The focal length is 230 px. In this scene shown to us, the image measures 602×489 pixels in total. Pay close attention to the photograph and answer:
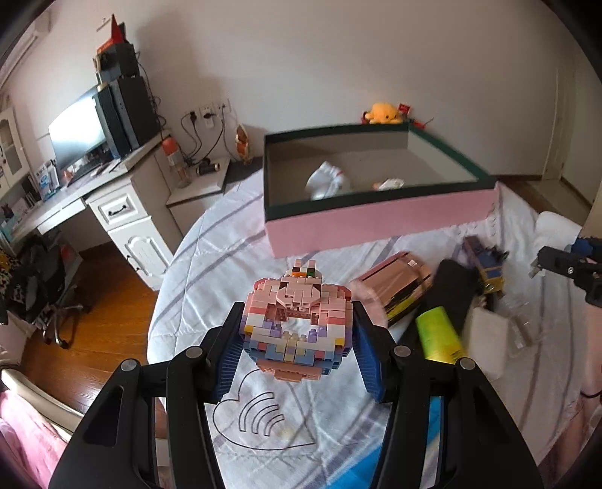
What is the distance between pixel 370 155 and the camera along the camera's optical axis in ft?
1.23

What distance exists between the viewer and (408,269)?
149mm

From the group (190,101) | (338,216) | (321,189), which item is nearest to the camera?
(338,216)

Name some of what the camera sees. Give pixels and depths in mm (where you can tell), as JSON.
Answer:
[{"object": "brick model", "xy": [297, 320]}, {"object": "pink box", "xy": [376, 222], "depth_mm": 213}, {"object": "bed", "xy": [196, 263], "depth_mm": 235}]

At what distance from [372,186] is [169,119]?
125.8 cm

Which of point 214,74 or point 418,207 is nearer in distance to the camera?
point 418,207

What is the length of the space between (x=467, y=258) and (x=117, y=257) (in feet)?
6.64

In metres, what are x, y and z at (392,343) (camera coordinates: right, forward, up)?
(0.038, 0.079, -0.037)

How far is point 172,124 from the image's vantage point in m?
1.03

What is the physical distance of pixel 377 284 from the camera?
0.14 meters

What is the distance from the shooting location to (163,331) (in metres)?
0.18

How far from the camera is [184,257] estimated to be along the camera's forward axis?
0.815ft

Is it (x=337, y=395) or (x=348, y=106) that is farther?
(x=348, y=106)

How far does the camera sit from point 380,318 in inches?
5.46

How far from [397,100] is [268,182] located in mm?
1350

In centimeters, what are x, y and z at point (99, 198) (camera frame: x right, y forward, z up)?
(-82.7, 70.6, 20.6)

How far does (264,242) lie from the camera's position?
0.814 ft

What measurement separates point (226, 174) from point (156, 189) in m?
0.36
